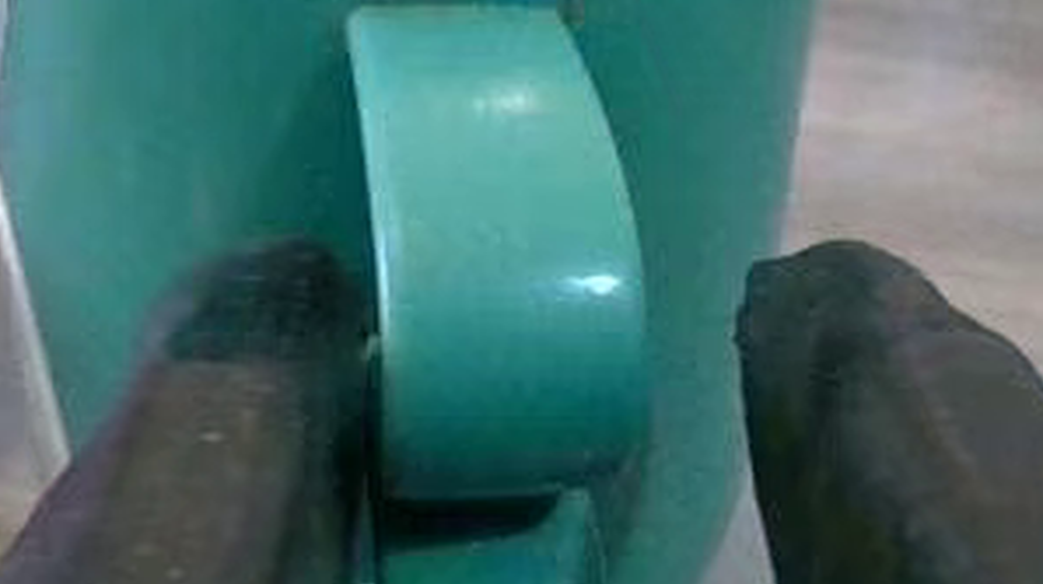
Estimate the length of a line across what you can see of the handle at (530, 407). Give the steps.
Physical size ~ 1.6 cm
Edges: (380, 409), (646, 406)
Size in the image = sqrt((646 - 380)**2 + (409 - 406)**2) = 266 px
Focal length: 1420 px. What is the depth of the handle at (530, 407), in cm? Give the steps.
Depth = focal length * physical size / size in the image = 1420 * 1.6 / 266 = 8.5 cm
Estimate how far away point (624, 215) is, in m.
0.090
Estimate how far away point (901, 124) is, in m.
0.306
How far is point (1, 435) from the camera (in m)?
0.186
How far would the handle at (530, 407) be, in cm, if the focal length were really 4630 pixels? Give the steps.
Depth = focal length * physical size / size in the image = 4630 * 1.6 / 266 = 27.8 cm
